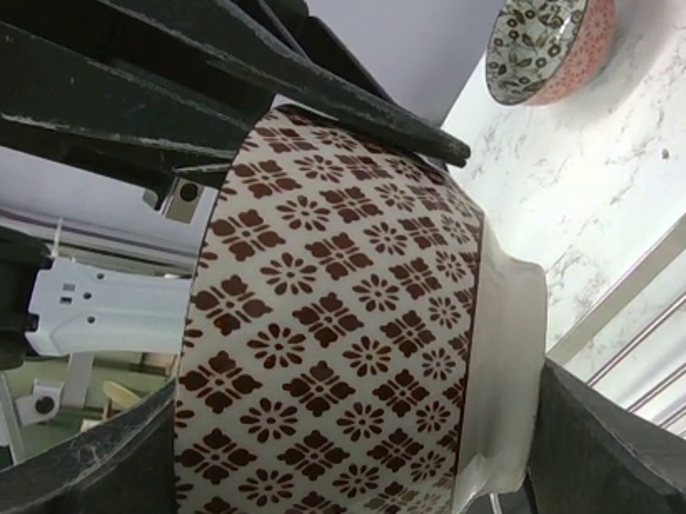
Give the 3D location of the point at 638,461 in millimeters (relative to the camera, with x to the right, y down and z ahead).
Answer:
(39, 27, 82)

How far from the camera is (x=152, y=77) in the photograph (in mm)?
145

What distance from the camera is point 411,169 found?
0.134 m

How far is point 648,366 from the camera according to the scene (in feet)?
1.231

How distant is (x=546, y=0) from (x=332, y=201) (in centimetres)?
45.5

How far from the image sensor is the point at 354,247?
0.374ft

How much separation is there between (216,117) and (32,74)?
0.036 metres

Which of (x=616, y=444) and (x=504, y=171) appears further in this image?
(x=504, y=171)

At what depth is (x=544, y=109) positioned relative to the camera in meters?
0.532

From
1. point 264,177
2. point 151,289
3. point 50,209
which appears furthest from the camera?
point 50,209

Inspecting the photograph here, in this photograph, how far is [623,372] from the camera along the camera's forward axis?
39.3 centimetres

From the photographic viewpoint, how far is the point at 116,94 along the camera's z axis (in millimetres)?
136

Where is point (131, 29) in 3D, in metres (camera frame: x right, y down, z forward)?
(-0.044, -0.048, 0.141)

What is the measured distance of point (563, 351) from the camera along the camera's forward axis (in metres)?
0.292

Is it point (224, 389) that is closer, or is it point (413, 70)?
point (224, 389)

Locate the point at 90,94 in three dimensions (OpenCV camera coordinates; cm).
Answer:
(-5.1, -3.3, 13.5)

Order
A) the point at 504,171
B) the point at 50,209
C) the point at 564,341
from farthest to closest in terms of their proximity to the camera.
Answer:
the point at 50,209 → the point at 504,171 → the point at 564,341

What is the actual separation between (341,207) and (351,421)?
38mm

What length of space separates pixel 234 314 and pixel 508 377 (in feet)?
0.184

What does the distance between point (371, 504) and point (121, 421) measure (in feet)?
0.145

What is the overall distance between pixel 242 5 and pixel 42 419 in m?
0.831

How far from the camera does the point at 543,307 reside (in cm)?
13.3

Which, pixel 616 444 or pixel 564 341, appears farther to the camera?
pixel 564 341
